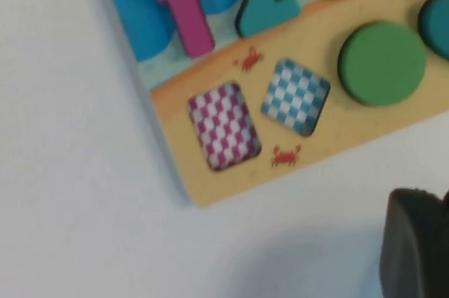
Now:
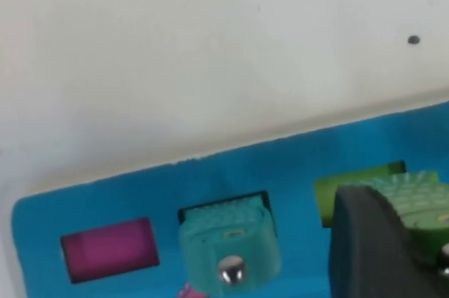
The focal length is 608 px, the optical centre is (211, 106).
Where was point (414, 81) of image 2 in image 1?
out of view
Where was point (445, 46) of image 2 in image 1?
out of view
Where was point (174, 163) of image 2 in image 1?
out of view
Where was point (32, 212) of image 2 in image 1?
out of view
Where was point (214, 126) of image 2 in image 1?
out of view
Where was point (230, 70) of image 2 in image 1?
out of view
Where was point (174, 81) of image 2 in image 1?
out of view
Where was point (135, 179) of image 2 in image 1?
out of view
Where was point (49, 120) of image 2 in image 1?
out of view
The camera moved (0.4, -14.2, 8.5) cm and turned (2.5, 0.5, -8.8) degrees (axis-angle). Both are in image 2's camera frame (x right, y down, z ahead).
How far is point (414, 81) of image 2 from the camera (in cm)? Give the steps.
Match in image 1: out of view, so can't triangulate
Estimated depth ≈ 17.2 cm
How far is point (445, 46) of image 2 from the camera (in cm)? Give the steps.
Match in image 1: out of view, so can't triangulate
Estimated depth ≈ 17.1 cm
